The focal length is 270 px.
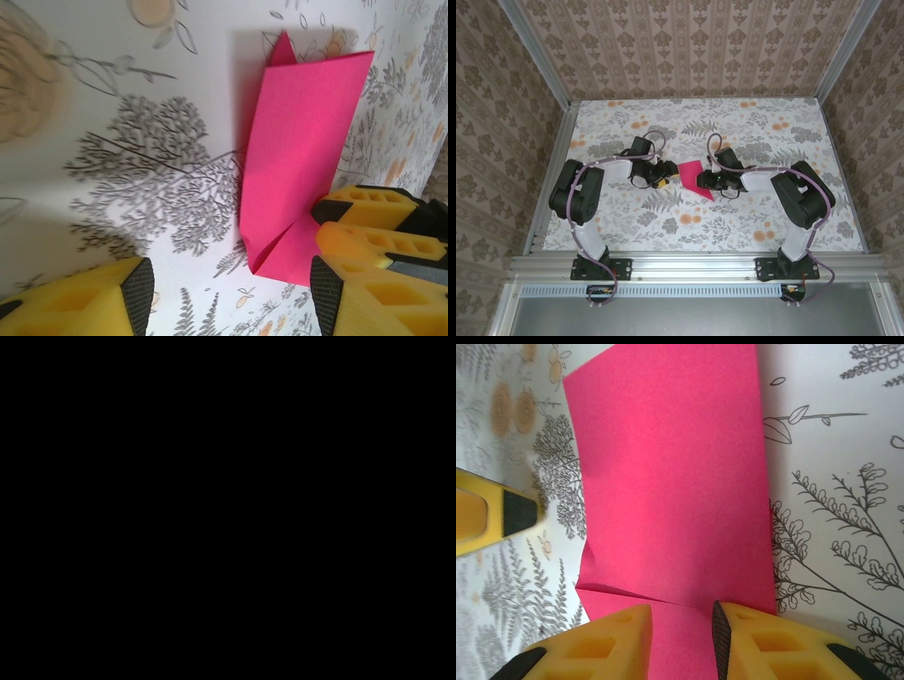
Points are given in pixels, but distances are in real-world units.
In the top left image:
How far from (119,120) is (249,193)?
69 mm

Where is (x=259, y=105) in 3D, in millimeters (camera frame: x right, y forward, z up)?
(13, 108, 25)

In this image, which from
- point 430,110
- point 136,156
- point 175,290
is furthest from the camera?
point 430,110

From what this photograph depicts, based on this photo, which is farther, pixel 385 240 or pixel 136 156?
pixel 385 240

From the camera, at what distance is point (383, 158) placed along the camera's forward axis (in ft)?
0.902

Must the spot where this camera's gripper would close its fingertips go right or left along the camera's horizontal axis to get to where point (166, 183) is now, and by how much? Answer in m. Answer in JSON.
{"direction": "left", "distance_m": 0.022}

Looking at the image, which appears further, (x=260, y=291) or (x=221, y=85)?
(x=260, y=291)

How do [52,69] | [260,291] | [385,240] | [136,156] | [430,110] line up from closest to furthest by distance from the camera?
[52,69] → [136,156] → [385,240] → [260,291] → [430,110]

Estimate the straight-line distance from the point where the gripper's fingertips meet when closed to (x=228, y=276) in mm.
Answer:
53

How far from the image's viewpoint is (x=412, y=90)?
26.5 cm

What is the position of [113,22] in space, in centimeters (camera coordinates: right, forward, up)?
(-2.7, 6.5, 3.5)

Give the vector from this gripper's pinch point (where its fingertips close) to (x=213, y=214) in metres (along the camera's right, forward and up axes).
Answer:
(-0.007, 0.023, 0.015)

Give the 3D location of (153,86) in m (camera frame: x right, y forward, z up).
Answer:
(-0.021, 0.078, 0.023)

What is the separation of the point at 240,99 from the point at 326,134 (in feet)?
0.230

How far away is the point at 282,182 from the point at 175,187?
63mm

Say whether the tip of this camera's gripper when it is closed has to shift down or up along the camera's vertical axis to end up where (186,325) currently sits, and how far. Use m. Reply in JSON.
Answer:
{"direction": "down", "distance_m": 0.042}

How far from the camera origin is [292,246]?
0.181m

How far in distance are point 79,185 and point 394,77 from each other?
243 millimetres

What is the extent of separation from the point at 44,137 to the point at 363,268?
0.295 feet

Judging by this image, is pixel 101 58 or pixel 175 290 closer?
pixel 101 58

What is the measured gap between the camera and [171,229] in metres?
0.102

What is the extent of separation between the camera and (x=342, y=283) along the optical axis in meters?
0.069

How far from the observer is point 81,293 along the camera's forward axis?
0.229 ft

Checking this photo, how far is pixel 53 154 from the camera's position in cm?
6.6

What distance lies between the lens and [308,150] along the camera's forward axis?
14.5cm

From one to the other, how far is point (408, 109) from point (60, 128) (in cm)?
31.7

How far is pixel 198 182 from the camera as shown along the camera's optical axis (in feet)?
0.341
